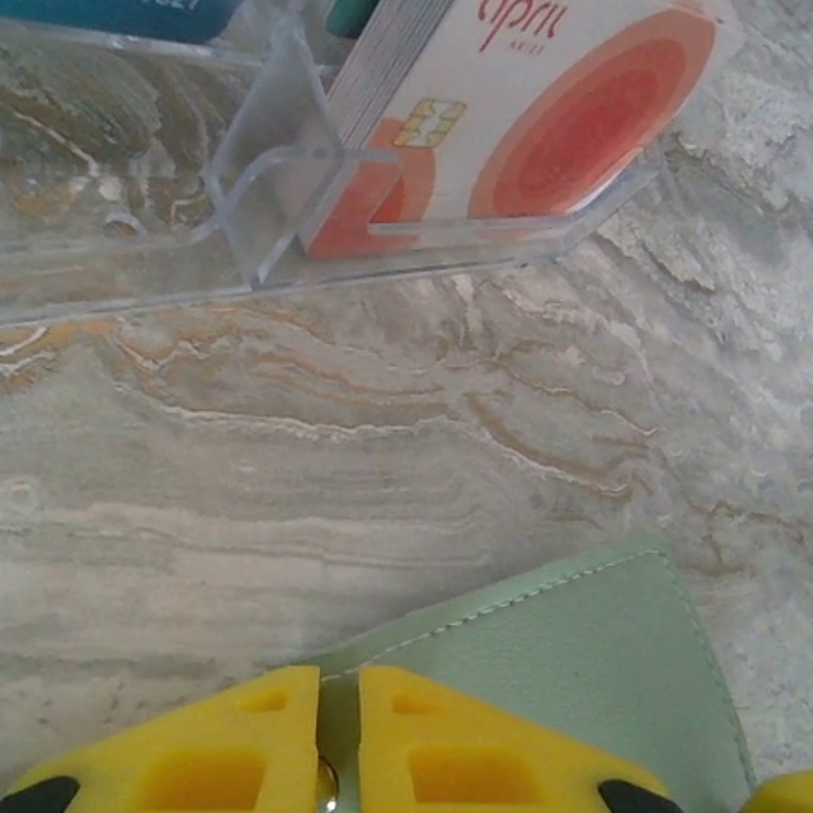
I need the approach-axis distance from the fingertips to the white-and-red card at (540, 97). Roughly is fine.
6 centimetres.
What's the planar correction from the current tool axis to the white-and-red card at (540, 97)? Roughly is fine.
3 centimetres right, 7 centimetres up.
